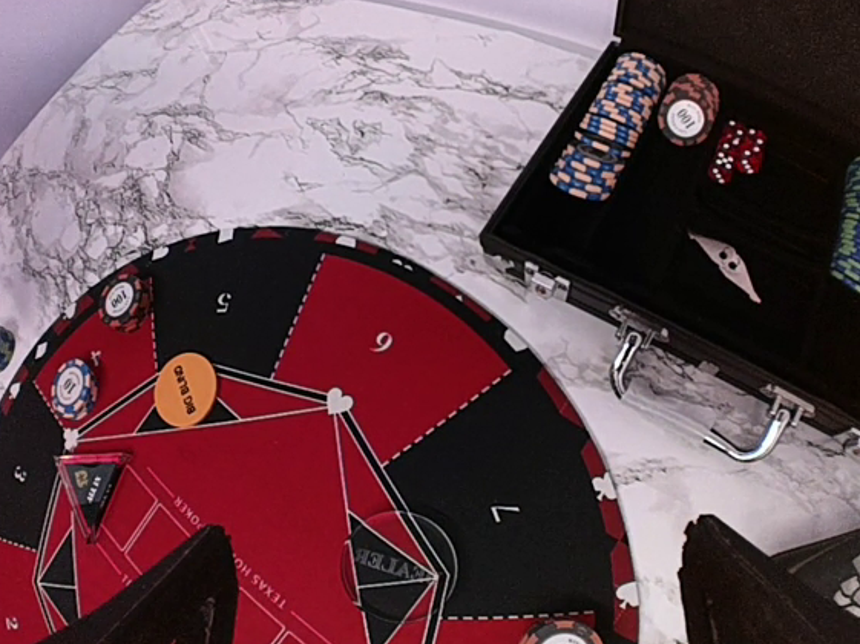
tcp to the orange disc along the approach axis, how far
A) 32.2 cm
B) 18.5 cm
B)
Tell me the horizontal and vertical moves to align the end effector with the case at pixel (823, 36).
A) left 24.3 cm and up 12.5 cm
B) right 24.3 cm and down 12.5 cm
C) right 24.3 cm and up 12.5 cm
D) left 24.3 cm and down 12.5 cm
C)
The case: how far in front of the fingers, along the direction the hand points?
A) 24.5 cm
B) 44.7 cm
A)
right shift needed to reach the orange disc?
A) Yes
B) No
B)
